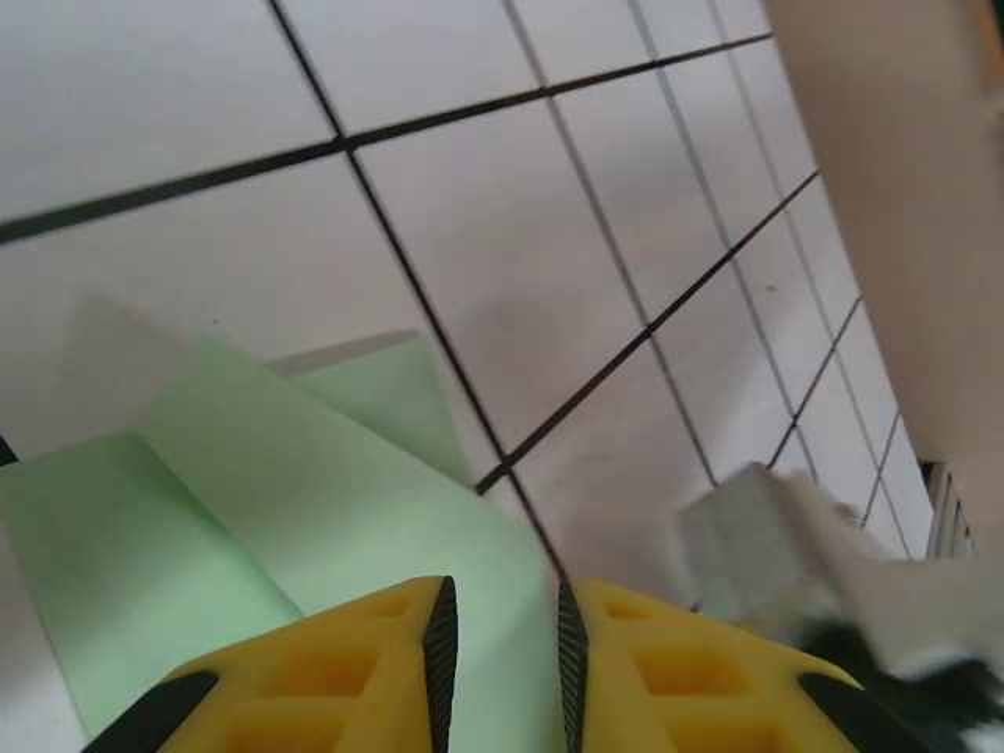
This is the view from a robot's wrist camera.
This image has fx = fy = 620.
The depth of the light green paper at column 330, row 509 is 14.4 cm.
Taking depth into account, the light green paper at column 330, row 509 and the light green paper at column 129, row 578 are 4.3 cm apart.
